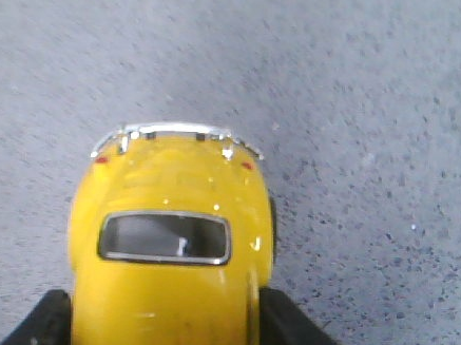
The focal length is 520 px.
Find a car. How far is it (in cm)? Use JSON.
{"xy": [170, 225], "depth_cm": 9.9}
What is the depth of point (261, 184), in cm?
12.0
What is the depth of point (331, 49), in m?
0.271
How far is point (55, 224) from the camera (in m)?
0.327
